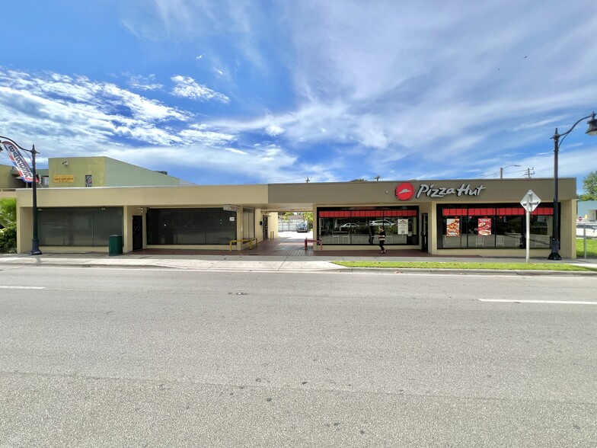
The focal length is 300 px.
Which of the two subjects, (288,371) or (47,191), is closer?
(288,371)

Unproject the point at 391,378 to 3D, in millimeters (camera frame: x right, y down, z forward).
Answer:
(1087, 1811, 3549)

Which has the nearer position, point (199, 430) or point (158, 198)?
point (199, 430)

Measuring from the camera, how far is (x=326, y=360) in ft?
13.3

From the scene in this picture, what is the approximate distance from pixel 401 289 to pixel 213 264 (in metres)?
8.14

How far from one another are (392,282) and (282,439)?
24.5ft

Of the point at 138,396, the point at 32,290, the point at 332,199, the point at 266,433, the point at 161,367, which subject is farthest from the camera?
the point at 332,199

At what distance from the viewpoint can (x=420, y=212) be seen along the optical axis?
706 inches

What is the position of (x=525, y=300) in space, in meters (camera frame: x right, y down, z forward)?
(5.30, 1.79, 7.07)

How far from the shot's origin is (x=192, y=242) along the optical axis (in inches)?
728

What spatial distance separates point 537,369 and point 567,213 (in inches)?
615

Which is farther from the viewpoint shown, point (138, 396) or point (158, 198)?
point (158, 198)

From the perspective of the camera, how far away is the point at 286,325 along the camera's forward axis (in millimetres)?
5363

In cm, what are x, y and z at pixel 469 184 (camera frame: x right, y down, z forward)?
(858, -197, 1517)

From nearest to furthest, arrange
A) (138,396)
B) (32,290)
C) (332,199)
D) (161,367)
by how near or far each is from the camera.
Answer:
(138,396)
(161,367)
(32,290)
(332,199)

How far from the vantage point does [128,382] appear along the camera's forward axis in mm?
3434

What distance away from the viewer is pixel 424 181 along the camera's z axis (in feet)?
50.8

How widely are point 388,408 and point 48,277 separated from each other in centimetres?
1181

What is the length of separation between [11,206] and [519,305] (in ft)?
84.4

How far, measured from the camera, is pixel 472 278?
10078 mm

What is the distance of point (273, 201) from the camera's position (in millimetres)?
16359

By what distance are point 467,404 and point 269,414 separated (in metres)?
1.99

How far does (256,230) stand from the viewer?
24.0 m
